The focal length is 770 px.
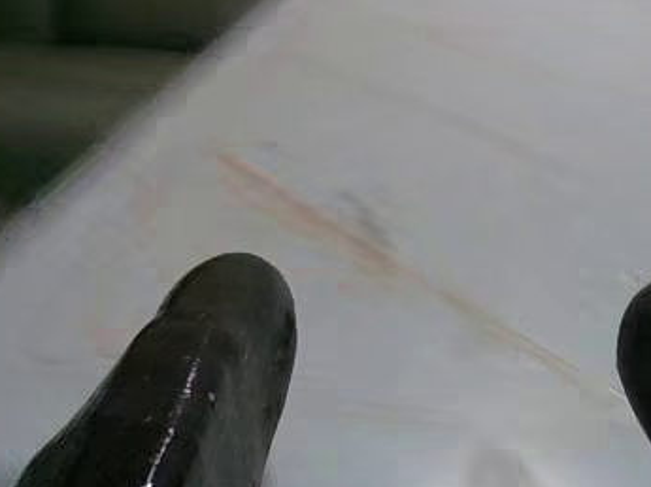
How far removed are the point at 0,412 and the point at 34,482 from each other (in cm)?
14.4

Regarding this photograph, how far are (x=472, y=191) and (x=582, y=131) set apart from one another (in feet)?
0.334

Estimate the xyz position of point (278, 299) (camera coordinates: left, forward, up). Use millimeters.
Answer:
(6, 100, -7)

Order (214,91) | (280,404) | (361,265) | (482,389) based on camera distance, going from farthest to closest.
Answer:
(214,91) > (361,265) > (482,389) > (280,404)

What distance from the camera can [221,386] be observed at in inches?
2.88

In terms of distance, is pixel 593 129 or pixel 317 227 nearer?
pixel 317 227

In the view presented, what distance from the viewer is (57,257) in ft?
0.853

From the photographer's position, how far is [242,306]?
3.48 inches

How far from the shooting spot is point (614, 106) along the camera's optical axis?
16.14 inches

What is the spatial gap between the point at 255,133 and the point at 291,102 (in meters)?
0.046

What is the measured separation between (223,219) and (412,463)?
0.430 feet

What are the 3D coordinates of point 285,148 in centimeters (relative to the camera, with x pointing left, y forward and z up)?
(1.7, 34.3, 4.2)

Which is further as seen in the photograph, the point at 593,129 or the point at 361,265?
the point at 593,129

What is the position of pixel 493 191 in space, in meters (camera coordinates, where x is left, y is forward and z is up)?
(-0.069, 0.310, 0.021)

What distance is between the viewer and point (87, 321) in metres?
0.231

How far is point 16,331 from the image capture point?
226mm

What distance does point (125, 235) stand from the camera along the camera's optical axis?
27.4 centimetres

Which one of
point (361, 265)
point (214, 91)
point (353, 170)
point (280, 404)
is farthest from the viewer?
point (214, 91)

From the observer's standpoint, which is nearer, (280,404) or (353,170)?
(280,404)

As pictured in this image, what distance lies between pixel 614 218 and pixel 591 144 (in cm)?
8.0

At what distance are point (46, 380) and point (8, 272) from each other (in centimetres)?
5.7

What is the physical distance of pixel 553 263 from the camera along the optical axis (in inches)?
10.37

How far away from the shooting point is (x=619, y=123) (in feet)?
1.277
